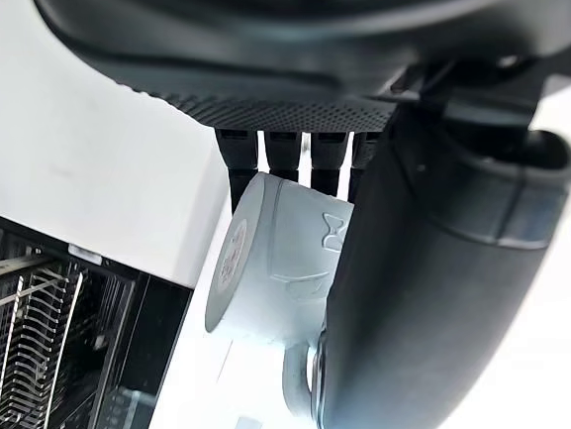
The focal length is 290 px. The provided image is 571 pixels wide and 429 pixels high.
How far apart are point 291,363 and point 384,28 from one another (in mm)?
90

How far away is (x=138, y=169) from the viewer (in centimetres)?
48.8

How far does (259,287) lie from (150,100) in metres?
0.463

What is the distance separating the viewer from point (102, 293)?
20.93 inches

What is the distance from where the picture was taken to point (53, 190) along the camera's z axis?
1.680 feet

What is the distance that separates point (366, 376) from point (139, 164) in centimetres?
50.5

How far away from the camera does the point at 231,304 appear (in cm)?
9.6

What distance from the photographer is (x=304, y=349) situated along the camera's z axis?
0.094 metres

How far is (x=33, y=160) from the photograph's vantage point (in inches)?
20.04

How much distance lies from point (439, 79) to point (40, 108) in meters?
0.626

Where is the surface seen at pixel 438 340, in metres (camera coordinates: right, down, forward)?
(0.028, 0.023, 0.051)

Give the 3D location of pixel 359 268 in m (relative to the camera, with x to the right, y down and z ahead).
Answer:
(0.015, 0.010, 0.057)

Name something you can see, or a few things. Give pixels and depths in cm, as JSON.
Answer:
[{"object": "cup", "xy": [275, 271], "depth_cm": 9.8}]

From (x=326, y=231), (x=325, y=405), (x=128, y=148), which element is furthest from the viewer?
(x=128, y=148)

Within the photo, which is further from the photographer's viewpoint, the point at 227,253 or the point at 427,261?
the point at 227,253

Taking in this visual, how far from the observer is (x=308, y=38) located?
43 millimetres

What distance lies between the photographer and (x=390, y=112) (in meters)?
0.076

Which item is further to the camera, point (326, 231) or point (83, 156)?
point (83, 156)
